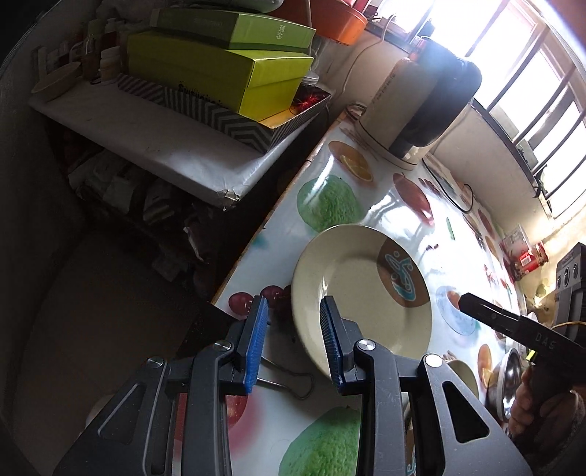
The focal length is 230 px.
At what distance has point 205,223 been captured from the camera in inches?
17.98

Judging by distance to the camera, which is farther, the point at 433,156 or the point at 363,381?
the point at 433,156

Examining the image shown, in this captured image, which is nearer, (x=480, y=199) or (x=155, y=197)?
(x=155, y=197)

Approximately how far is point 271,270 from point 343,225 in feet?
0.247

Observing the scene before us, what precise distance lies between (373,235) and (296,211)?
78 millimetres

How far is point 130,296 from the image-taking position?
2.060 feet

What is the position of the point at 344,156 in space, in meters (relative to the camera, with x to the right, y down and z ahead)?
(0.074, -0.126, 0.292)

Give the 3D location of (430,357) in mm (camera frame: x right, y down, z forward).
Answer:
(51, 41, 64)

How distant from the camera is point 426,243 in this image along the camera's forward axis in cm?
26.9

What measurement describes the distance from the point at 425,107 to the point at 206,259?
48.6 cm

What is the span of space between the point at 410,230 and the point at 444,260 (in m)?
0.074

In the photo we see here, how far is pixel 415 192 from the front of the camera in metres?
0.326

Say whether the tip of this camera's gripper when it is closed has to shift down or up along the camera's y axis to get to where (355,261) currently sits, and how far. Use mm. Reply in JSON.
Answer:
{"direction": "up", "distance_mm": 21}

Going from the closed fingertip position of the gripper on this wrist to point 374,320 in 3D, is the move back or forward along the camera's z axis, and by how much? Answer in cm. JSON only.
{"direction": "forward", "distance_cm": 4.5}

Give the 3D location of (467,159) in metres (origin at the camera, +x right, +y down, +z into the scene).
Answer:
(0.507, -0.249, 0.467)

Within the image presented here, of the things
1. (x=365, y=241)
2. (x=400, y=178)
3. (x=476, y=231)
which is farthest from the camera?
(x=476, y=231)

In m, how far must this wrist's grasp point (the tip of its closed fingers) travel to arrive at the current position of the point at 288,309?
0.036

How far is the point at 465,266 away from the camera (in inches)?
11.38

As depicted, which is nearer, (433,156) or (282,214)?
(282,214)

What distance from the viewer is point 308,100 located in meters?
0.324

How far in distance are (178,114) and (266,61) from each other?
139 mm

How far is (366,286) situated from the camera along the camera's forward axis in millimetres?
189

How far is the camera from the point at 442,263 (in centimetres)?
26.3

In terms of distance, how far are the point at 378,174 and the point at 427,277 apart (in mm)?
163

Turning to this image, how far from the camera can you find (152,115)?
220mm

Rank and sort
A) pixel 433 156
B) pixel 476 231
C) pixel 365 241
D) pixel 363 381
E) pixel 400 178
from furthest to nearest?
pixel 433 156, pixel 476 231, pixel 400 178, pixel 365 241, pixel 363 381

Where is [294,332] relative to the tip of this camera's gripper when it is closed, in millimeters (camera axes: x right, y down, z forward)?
(2, 29, 27)
